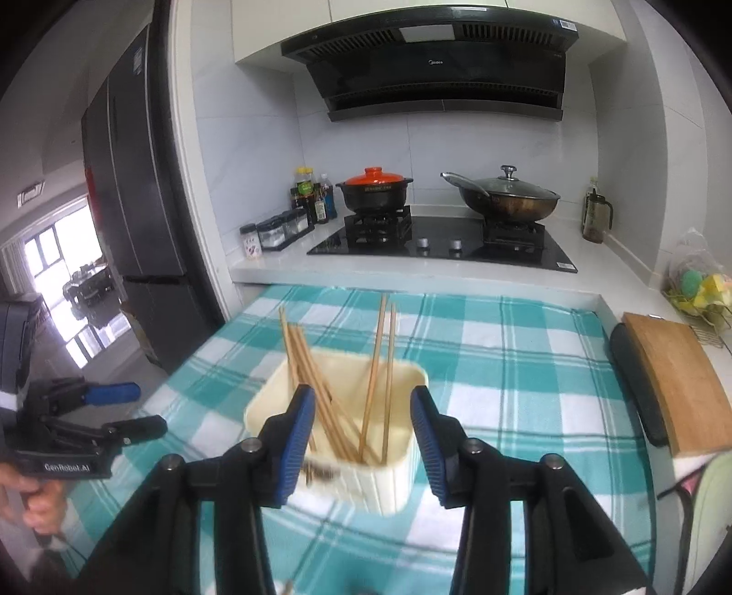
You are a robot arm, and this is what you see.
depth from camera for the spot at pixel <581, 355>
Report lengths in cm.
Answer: 39.2 centimetres
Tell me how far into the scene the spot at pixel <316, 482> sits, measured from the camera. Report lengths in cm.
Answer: 23.8 centimetres
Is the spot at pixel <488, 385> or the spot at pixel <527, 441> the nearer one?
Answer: the spot at pixel <527, 441>
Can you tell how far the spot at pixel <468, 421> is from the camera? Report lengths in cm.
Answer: 34.1 centimetres
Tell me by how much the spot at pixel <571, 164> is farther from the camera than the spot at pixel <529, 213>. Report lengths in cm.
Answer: 11.5 centimetres
